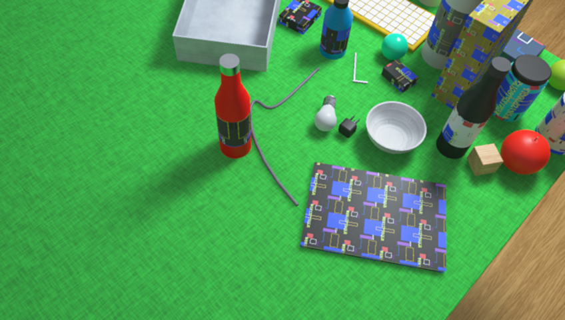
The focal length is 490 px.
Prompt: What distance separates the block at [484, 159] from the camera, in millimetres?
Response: 886mm

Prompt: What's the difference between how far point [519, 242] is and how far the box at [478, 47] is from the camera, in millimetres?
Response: 862mm

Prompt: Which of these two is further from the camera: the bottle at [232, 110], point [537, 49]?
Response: point [537, 49]

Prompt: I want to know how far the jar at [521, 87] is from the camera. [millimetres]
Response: 897mm

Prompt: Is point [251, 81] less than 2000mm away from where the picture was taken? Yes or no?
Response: yes

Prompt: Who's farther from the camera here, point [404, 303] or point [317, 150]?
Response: point [317, 150]

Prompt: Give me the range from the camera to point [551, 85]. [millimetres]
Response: 1041mm

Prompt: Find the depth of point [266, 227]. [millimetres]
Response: 842mm

